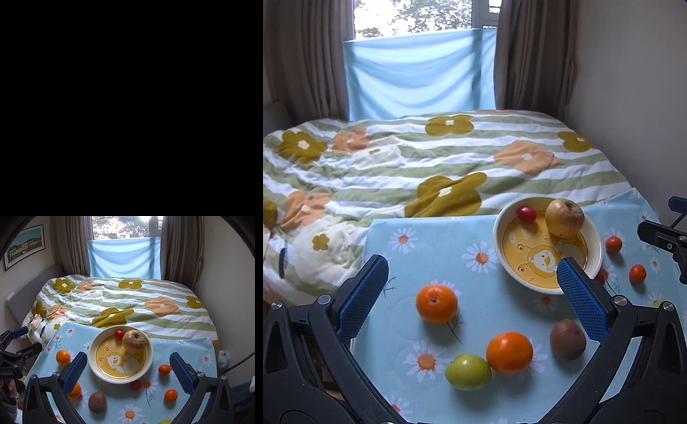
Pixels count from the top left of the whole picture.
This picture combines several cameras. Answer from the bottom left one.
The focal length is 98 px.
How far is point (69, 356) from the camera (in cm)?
28.2
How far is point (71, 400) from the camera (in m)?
0.198
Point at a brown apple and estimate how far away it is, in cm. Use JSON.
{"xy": [135, 342], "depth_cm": 26.0}
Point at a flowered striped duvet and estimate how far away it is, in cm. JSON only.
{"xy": [127, 302], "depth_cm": 80.5}
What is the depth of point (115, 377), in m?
0.250
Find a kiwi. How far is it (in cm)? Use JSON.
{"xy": [97, 401], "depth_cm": 18.0}
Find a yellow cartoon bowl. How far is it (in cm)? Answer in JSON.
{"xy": [150, 349], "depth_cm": 28.4}
